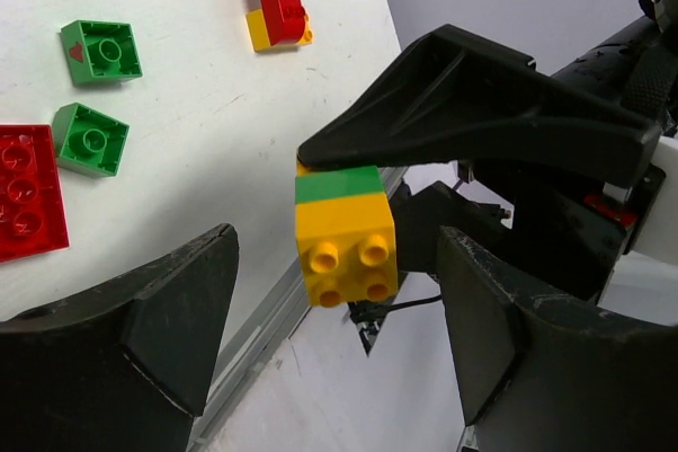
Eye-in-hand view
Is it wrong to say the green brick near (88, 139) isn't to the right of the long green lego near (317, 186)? no
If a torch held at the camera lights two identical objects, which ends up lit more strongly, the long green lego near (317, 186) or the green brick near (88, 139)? the long green lego
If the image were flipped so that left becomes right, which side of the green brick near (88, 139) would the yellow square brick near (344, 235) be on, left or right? left
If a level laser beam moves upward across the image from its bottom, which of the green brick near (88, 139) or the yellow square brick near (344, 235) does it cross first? the yellow square brick
